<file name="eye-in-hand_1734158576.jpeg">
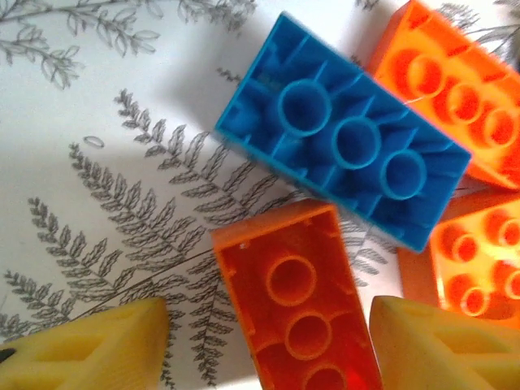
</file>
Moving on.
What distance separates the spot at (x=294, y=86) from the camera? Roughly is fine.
7 cm
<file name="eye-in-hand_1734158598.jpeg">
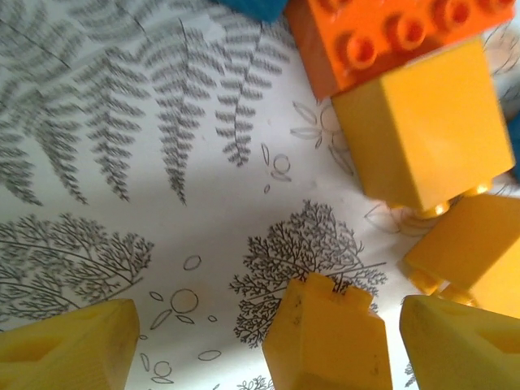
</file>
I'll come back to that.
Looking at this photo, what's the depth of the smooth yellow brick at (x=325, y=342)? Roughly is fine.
9 cm
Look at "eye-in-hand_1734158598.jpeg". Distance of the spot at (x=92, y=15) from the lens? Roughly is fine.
9 cm
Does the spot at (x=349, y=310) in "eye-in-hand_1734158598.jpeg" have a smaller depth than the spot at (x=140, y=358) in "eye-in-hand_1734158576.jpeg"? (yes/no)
No
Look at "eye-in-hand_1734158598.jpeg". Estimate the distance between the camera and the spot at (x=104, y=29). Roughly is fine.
9 cm
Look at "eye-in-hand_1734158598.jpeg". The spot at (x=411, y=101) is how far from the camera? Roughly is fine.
8 cm
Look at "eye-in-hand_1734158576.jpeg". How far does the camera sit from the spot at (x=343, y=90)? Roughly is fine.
8 cm
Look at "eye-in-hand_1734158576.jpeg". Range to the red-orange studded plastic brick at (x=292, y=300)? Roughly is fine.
8 cm
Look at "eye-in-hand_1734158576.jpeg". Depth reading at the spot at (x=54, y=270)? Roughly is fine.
9 cm
